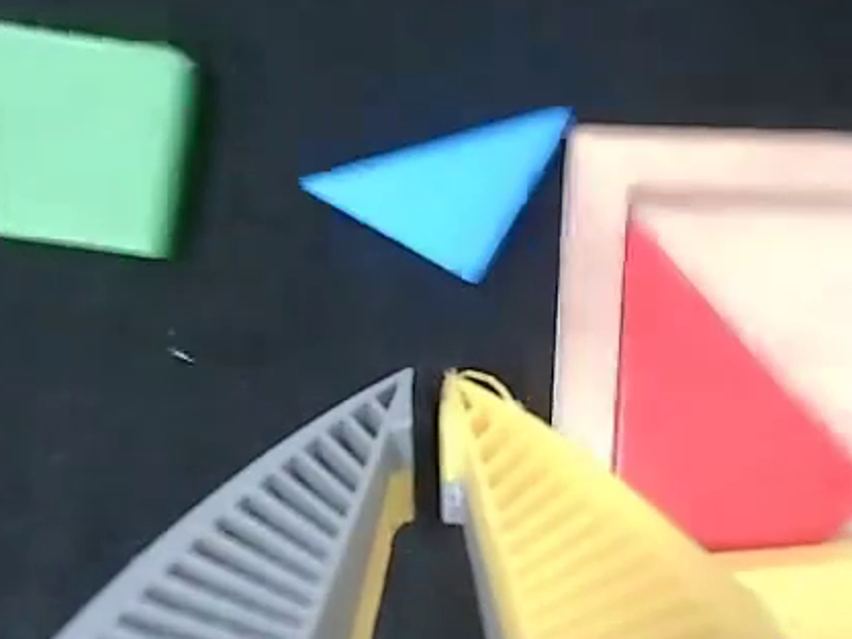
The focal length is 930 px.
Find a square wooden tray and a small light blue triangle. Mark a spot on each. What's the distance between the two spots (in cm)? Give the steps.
Square wooden tray: at (587, 292), depth: about 16.4 cm
Small light blue triangle: at (444, 188), depth: about 15.9 cm
Gap across the image: about 3.1 cm
Depth gap = 16.4 - 15.9 = 0.5 cm
Distance = sqrt(gap across the image^2 + depth gap^2) = sqrt(3.1^2 + 0.5^2) = 3.1 cm
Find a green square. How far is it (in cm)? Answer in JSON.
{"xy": [68, 137], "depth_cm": 15.3}
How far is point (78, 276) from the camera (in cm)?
16.3
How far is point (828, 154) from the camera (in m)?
0.163
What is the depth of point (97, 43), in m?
0.152
